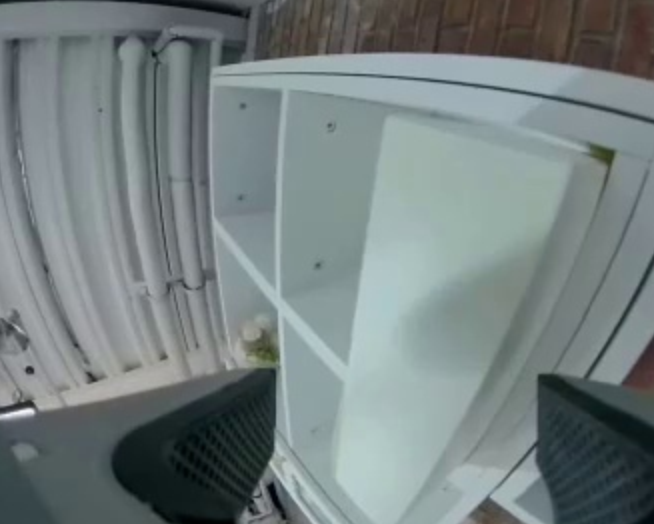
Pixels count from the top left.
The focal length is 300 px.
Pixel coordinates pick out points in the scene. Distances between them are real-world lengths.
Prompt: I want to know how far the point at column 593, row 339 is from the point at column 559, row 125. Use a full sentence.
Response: Taking depth into account, the point at column 593, row 339 and the point at column 559, row 125 are 0.110 metres apart.

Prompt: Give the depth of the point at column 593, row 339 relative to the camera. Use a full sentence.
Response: The distance between the lens and the point at column 593, row 339 is 0.116 metres.

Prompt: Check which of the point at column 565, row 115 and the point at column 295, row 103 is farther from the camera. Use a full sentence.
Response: Seen from the camera, of the point at column 565, row 115 and the point at column 295, row 103 the further one is the point at column 295, row 103.

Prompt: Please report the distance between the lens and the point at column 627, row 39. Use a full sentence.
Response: The range from the camera to the point at column 627, row 39 is 0.206 metres.

